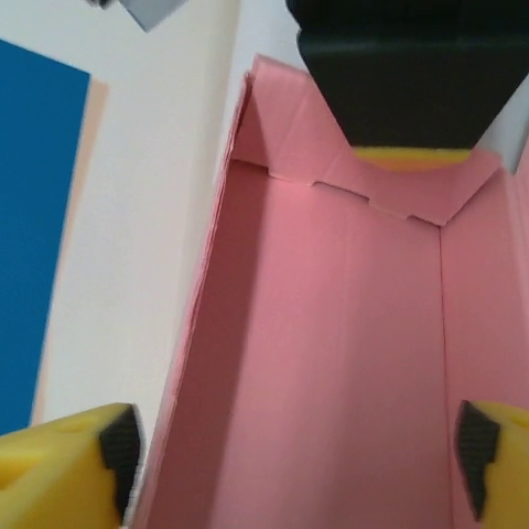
Q1. How far must you still advance to be level with the paper box near (x=369, y=298)?
(A) 73 millimeters
(B) 305 millimeters
(C) 150 millimeters
(D) 36 millimeters
A1. A

Q2. How far to the side of the end effector does the paper box near (x=369, y=298) lie?
(A) 27 millimeters to the right
(B) 27 millimeters to the left
A2. A

